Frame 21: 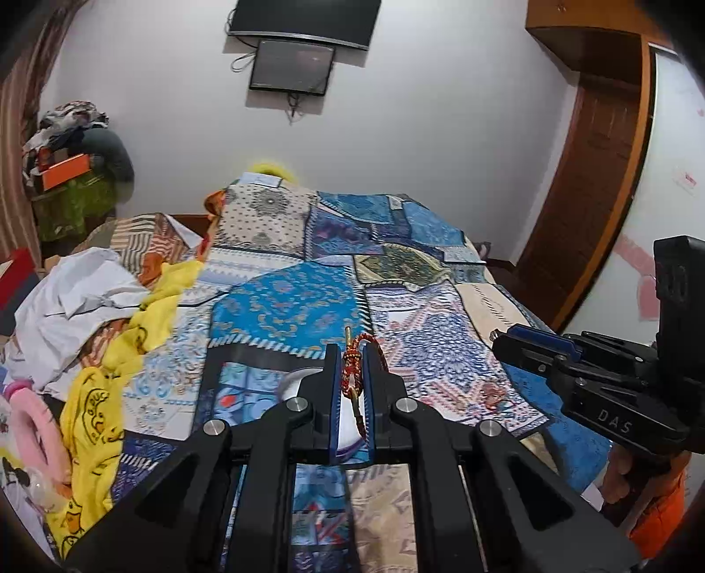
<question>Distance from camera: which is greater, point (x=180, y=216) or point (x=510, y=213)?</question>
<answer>point (x=510, y=213)</answer>
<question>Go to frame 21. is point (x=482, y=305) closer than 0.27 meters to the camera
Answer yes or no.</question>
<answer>No.</answer>
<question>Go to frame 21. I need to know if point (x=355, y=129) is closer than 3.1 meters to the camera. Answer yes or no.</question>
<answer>Yes.</answer>
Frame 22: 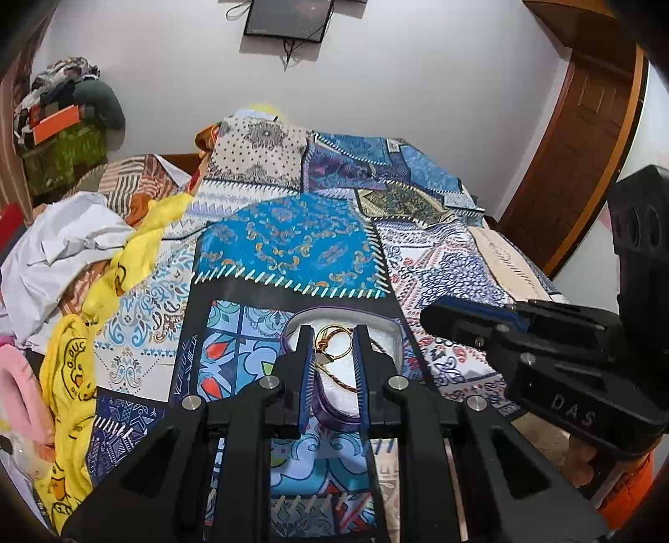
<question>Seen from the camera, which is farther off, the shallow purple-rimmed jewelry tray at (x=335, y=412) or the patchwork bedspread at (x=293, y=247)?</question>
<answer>patchwork bedspread</answer>
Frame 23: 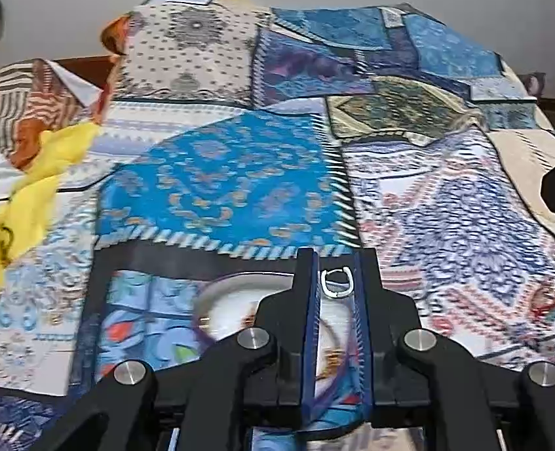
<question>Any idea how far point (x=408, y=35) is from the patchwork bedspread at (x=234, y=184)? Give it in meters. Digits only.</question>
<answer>0.633</answer>
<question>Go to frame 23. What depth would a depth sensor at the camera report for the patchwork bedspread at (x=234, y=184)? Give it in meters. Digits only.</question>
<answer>0.368</answer>
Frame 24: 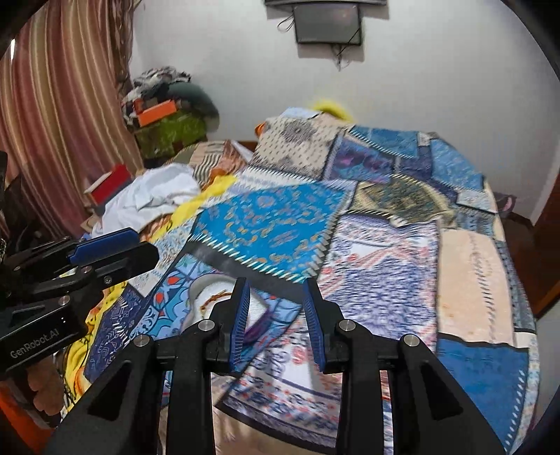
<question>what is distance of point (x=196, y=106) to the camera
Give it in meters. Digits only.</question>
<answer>1.380</answer>
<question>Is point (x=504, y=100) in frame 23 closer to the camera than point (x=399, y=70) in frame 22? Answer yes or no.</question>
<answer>Yes.</answer>
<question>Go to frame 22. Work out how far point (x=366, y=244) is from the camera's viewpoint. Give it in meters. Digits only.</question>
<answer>0.335</answer>
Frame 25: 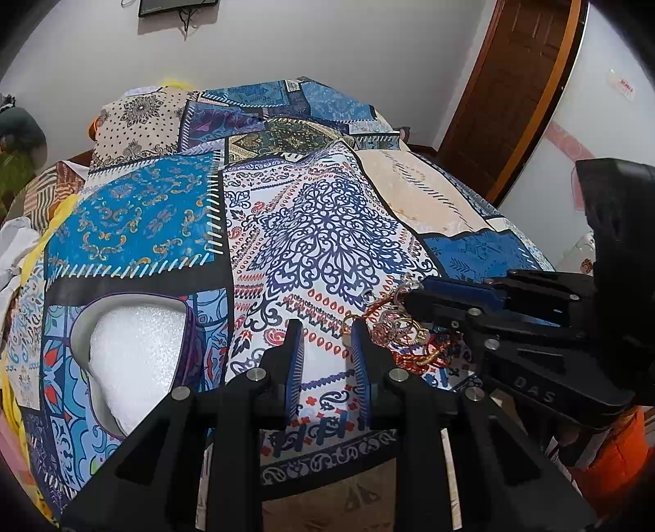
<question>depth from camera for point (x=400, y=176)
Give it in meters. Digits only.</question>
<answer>0.335</answer>
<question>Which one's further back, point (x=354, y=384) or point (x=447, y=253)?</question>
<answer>point (x=447, y=253)</answer>
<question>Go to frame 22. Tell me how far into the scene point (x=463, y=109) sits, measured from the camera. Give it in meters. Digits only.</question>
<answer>1.334</answer>
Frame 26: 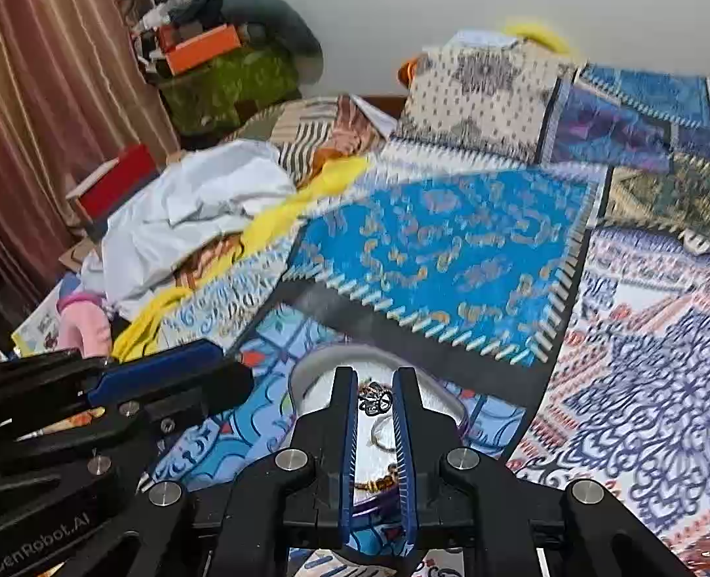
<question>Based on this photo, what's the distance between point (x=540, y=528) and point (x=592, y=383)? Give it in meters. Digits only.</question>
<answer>0.169</answer>
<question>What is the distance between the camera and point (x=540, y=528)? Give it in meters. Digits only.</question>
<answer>0.062</answer>
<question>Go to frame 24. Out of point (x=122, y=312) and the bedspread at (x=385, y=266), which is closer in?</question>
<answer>bedspread at (x=385, y=266)</answer>
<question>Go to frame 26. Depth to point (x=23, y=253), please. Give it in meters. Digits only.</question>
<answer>1.224</answer>
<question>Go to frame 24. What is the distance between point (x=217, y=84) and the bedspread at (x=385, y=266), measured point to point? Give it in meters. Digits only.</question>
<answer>1.727</answer>
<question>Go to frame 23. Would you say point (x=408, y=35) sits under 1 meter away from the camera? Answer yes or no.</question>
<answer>Yes.</answer>
